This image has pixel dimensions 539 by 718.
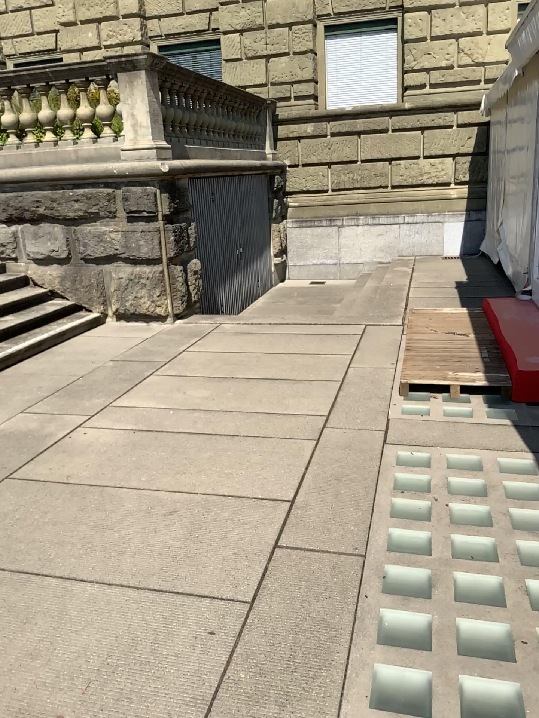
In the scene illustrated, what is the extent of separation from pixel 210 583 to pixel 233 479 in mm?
850

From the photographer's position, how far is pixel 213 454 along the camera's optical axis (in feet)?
11.5

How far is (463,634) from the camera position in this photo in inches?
81.8

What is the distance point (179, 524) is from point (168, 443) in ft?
3.15

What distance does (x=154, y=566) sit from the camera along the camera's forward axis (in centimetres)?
251

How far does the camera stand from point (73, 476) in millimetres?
3338

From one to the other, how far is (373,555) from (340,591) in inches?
11.0

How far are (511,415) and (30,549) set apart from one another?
2.99m

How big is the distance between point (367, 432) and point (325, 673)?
6.30 feet

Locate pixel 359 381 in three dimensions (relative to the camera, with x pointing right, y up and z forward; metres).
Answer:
(0.71, -0.24, 4.65)

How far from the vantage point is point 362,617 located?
85.9 inches

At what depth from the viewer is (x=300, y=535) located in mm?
2686

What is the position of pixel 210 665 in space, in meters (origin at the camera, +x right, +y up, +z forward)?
(-0.19, -1.05, 2.00)

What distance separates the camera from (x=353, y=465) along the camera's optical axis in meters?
3.31

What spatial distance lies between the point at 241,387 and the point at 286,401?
516 millimetres

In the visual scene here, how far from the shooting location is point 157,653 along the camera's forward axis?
2.05m

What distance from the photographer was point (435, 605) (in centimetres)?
220

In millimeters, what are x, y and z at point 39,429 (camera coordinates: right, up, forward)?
(-1587, -541, 4137)
